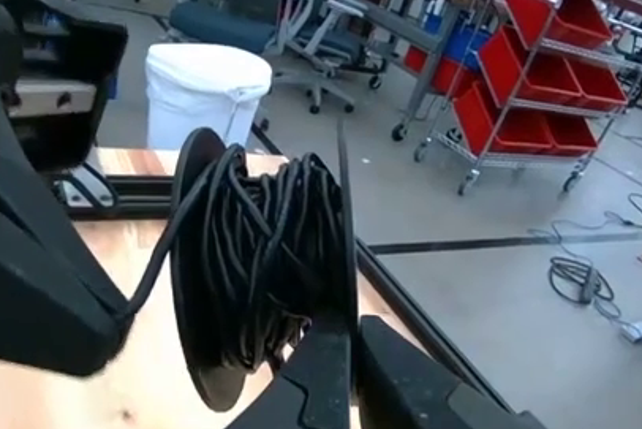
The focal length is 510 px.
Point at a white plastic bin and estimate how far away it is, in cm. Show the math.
Location: (209, 78)
Edges: (147, 96), (263, 96)
Span in the image = 263 − 147 = 116 px
Actual span ≈ 38.7 cm
Distance = focal length × actual span ÷ span in the image = 510 × 38.7 ÷ 116 = 170.1 cm
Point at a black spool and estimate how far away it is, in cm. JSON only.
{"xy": [219, 375], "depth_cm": 12.7}
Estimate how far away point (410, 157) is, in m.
3.349
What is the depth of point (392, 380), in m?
0.074
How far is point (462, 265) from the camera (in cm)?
238.5
